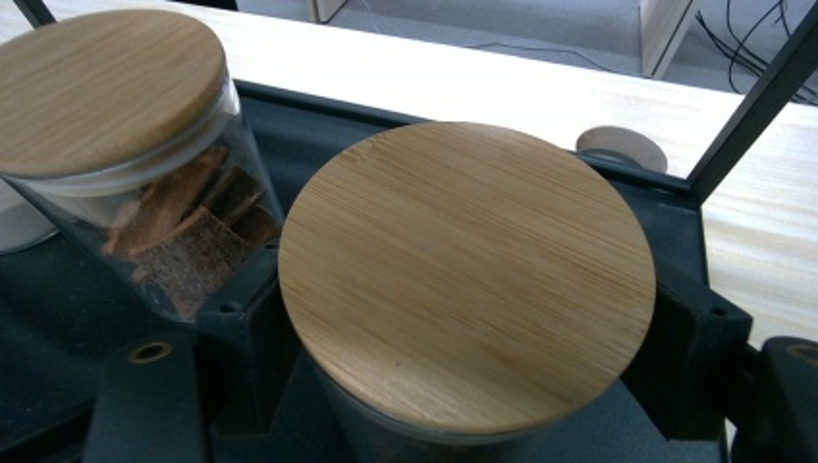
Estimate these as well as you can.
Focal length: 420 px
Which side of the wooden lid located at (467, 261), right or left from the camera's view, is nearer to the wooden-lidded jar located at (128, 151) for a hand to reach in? left
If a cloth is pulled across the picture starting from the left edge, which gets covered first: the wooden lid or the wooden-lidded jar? the wooden-lidded jar
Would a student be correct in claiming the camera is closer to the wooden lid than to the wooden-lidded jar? yes
